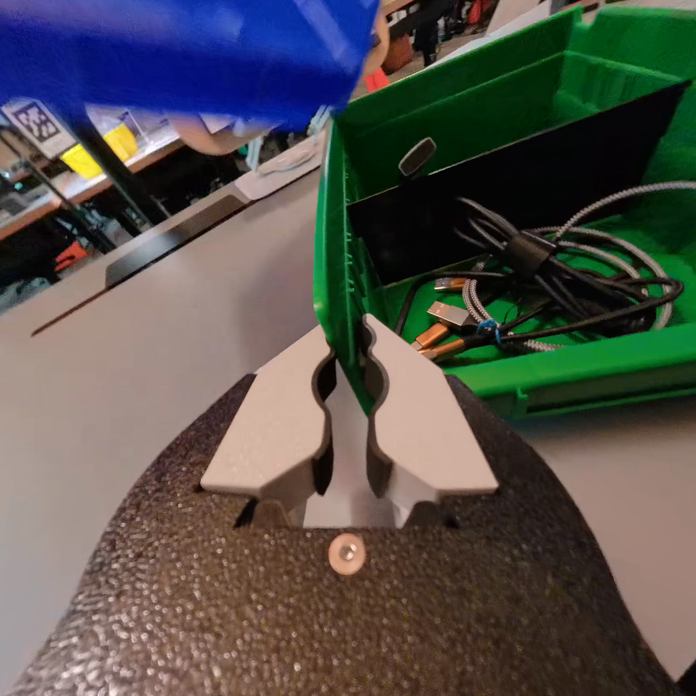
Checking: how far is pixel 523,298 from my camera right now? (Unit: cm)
around 19.8 centimetres
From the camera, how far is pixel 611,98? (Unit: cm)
around 21.1 centimetres
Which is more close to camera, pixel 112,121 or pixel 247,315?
pixel 247,315
